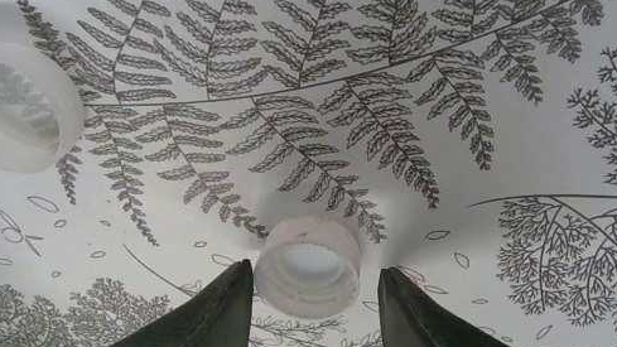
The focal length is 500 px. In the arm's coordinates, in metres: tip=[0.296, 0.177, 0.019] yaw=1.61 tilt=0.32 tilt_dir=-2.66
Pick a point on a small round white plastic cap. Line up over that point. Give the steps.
Small round white plastic cap: pixel (308, 266)
Spot straight below the gripper: (316, 265)
Gap right in the picture ≈ -0.003 m
Gap up in the picture ≈ -0.001 m
Picture right, in the arm's axes = (cos(yaw), sin(yaw)) = (cos(1.61), sin(1.61)) = (-0.039, 0.999)
Picture up, in the arm's axes = (-sin(yaw), cos(yaw)) = (-0.999, -0.039)
Move = gap right · picture right + gap up · picture up = -0.003 · (-0.039, 0.999) + (-0.001) · (-0.999, -0.039) = (0.001, -0.003) m
Goal = tip + move = (0.296, 0.177) + (0.001, -0.003) = (0.297, 0.174) m
Distance to move = √(0.001² + (-0.003)²) = 0.003 m
Lined up before moving (within 0.02 m)? 0.003 < 0.02, so yes
